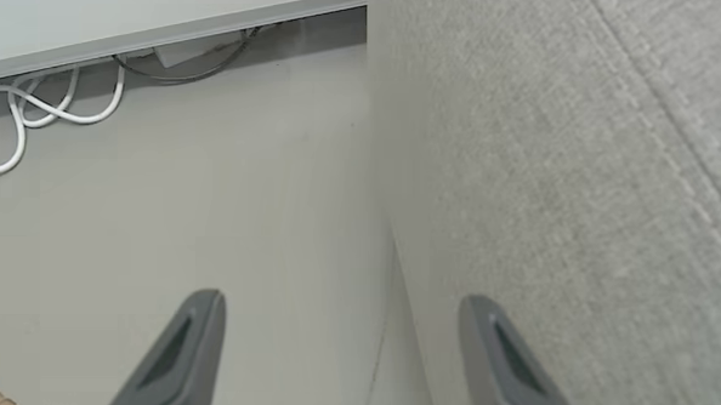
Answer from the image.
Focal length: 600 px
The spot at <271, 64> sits 75 cm from the camera.
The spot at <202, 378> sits 9 cm from the camera.
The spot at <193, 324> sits 9 cm from the camera.
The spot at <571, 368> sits 14 cm from the camera.
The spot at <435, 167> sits 23 cm from the camera.
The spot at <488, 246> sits 18 cm from the camera.
